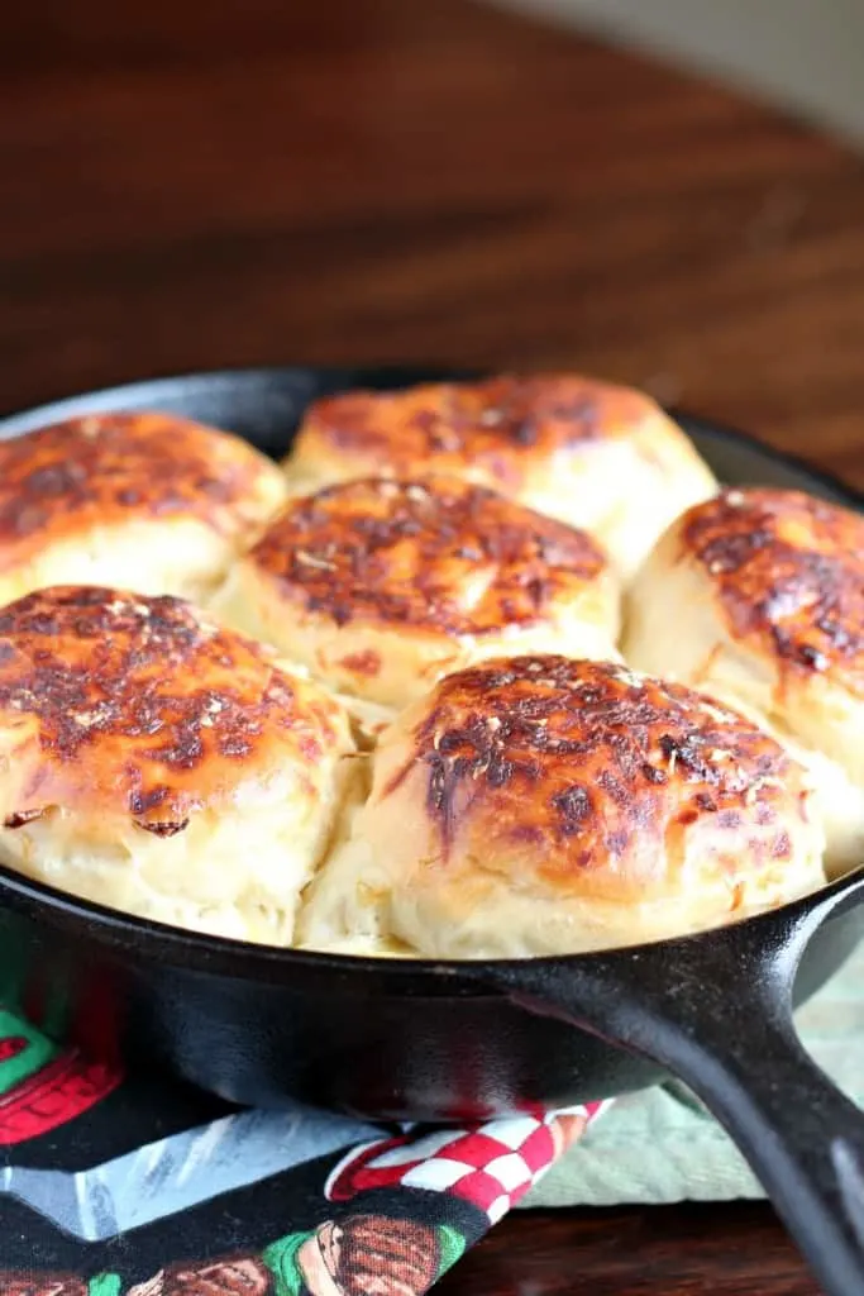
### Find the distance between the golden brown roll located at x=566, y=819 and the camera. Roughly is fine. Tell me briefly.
It's about 51 cm away.

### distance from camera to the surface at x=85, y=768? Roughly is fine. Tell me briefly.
Depth: 52 cm.

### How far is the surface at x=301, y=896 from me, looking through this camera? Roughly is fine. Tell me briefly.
Its depth is about 54 cm.

